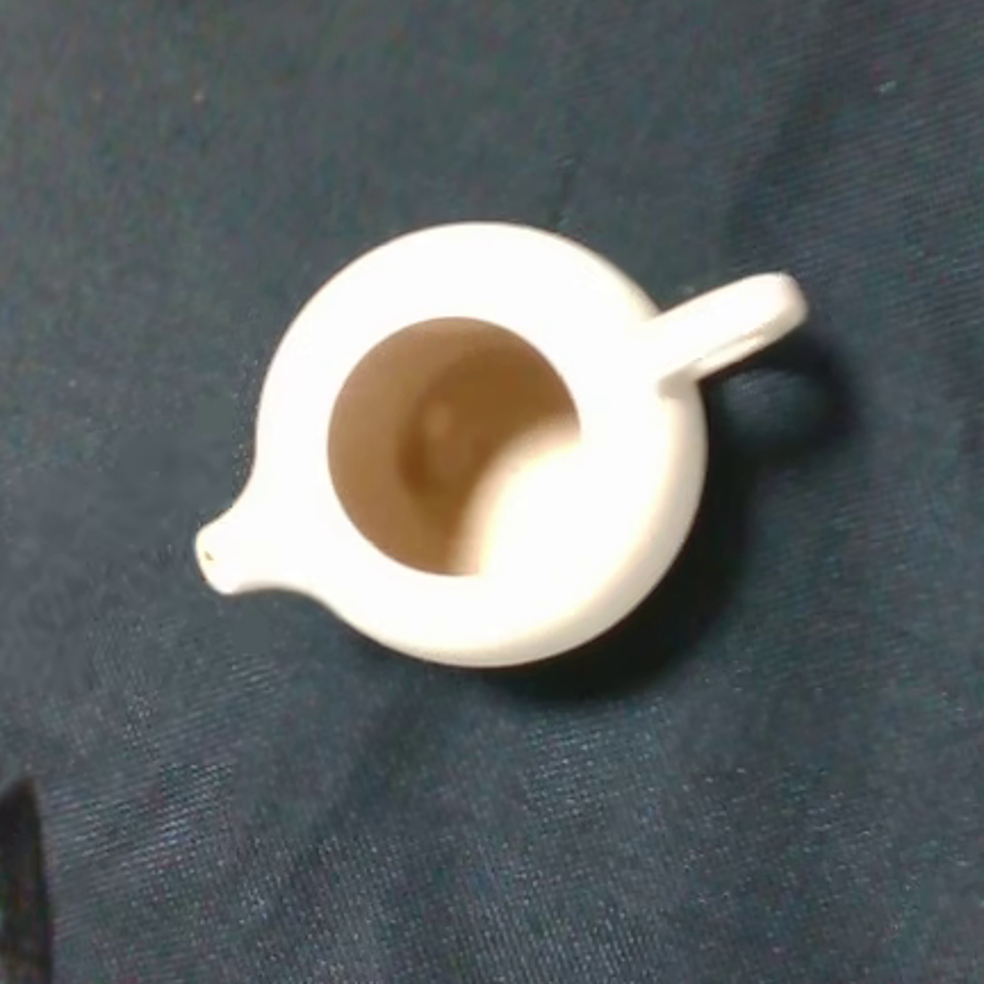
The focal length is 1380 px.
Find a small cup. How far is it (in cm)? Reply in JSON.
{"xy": [481, 468], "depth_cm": 30.4}
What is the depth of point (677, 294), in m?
0.298
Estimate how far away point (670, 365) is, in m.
0.246
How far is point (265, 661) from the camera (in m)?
0.315
